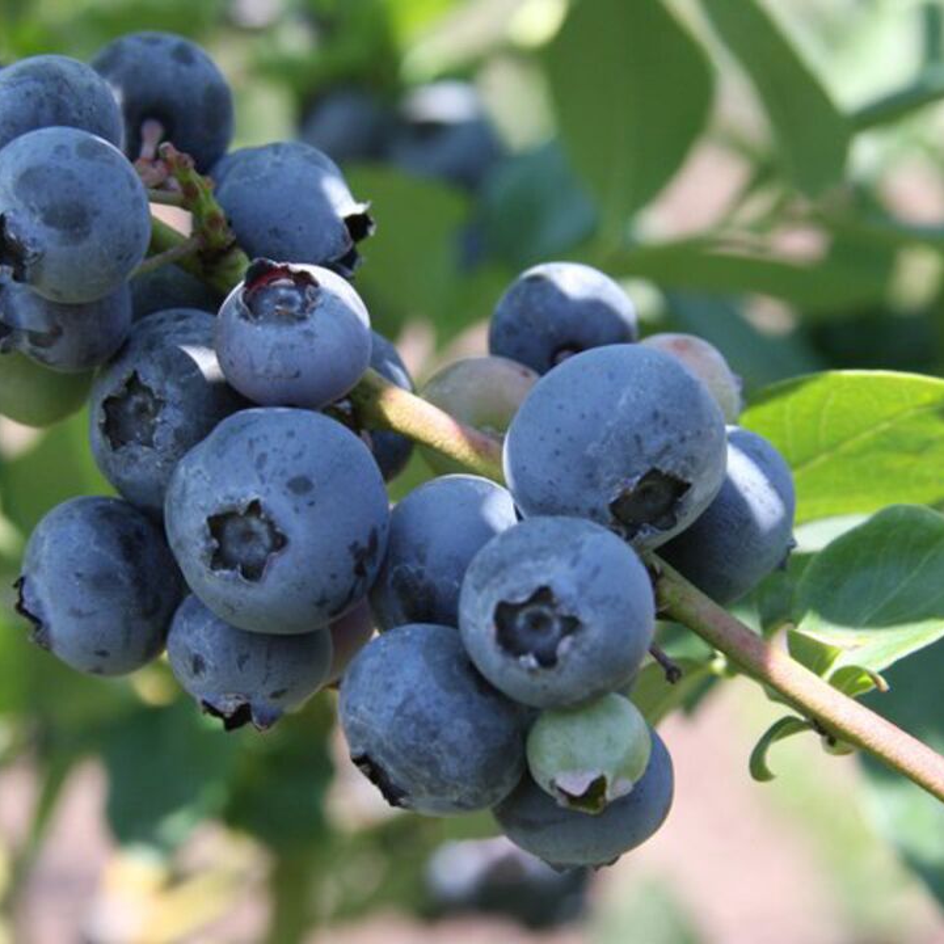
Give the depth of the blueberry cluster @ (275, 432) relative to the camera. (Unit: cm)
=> 18.6 cm
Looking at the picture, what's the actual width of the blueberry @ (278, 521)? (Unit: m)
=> 0.015 m
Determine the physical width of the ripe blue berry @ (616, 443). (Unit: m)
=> 0.015 m
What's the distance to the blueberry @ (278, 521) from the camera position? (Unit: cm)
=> 18.5 cm
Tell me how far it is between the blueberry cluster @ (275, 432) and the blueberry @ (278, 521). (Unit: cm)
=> 0.6 cm
